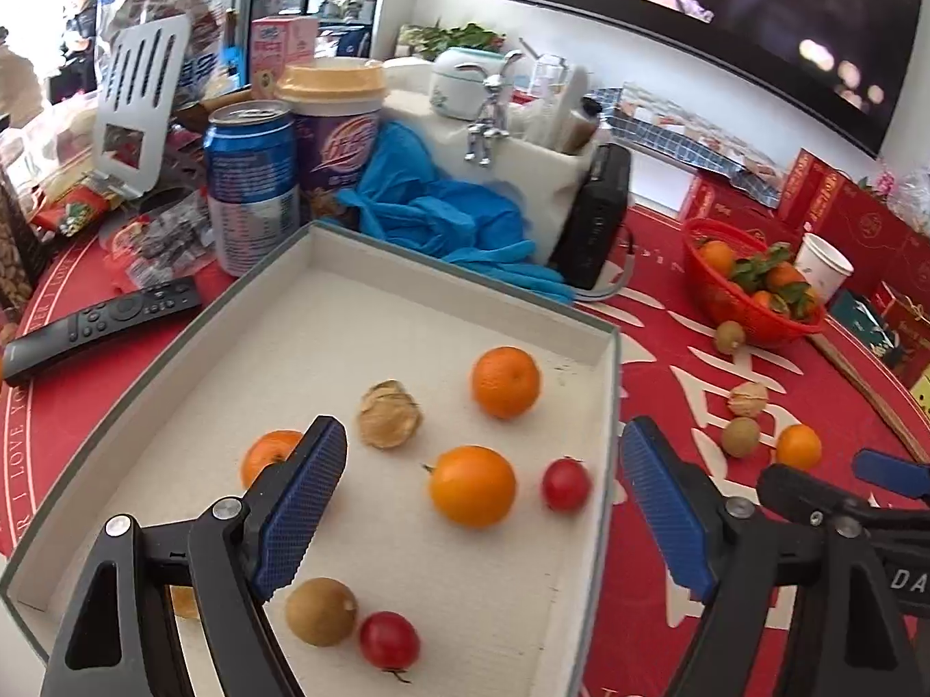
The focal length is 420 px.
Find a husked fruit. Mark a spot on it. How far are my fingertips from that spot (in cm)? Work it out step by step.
Where the fingertips would meet: at (481, 421), depth ≈ 13.1 cm
Husked fruit: at (389, 414), depth ≈ 17.5 cm
Ahead = object depth − fingertip depth = 17.5 − 13.1 = 4.4 cm
Right of the fingertips ≈ -4.0 cm
Down from the fingertips ≈ 0.9 cm
Distance = √(ahead² + right² + down²) = √(4.4² + (-4.0)² + 0.9²) = 6.0 cm
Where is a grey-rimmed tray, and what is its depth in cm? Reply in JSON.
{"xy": [612, 392], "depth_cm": 20.2}
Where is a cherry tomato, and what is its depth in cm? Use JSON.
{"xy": [566, 484], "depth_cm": 17.0}
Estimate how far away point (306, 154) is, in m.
0.25
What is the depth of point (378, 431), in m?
0.17
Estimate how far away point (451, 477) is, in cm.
15.2
